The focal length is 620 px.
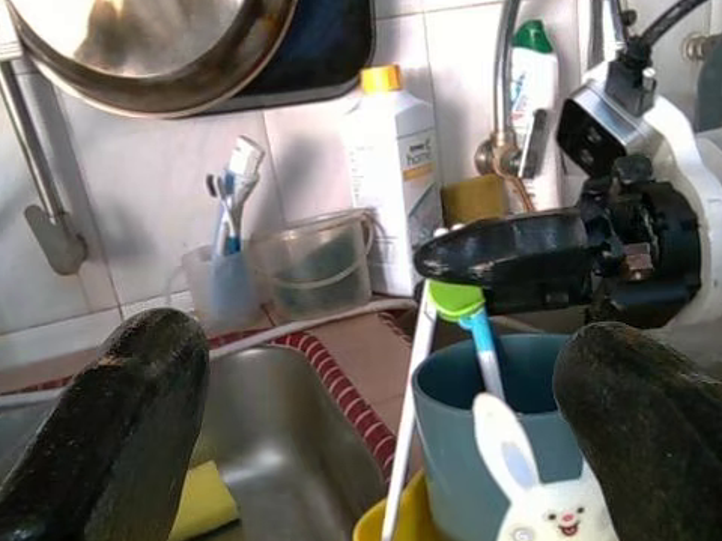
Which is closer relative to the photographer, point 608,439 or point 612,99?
point 608,439

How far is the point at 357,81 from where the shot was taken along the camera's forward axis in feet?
2.091

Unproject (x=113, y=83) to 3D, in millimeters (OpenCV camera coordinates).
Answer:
(-217, -164, 532)

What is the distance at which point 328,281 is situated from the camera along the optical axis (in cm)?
57.7

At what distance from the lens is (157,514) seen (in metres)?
0.075

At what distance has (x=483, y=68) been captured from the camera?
70.3 cm

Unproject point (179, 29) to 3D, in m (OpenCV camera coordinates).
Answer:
(-0.154, -0.205, 0.520)

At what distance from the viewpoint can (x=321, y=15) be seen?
58.2 cm

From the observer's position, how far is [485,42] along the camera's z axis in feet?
2.288

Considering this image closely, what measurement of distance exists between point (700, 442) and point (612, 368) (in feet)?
0.067

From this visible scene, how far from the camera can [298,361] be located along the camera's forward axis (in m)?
0.568

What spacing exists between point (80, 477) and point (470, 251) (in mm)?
213

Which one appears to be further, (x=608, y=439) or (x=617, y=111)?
(x=617, y=111)

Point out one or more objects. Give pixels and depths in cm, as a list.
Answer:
- cups (516,484): 20.6 cm

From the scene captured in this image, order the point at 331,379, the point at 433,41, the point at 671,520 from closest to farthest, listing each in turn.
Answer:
the point at 671,520 < the point at 331,379 < the point at 433,41

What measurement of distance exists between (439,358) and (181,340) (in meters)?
0.181

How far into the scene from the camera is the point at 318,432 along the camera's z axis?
0.548 meters

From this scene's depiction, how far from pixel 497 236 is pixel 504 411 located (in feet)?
0.262
